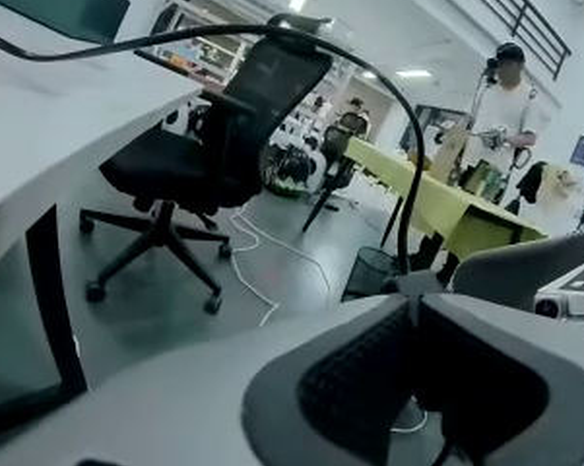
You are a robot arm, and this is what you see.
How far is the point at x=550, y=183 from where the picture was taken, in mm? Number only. 2933
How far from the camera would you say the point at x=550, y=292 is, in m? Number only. 0.169
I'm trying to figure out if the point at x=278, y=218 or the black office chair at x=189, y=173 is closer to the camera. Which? black office chair at x=189, y=173
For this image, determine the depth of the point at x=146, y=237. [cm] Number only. 113.2
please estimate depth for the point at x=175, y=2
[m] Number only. 2.305
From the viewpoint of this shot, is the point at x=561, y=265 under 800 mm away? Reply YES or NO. YES
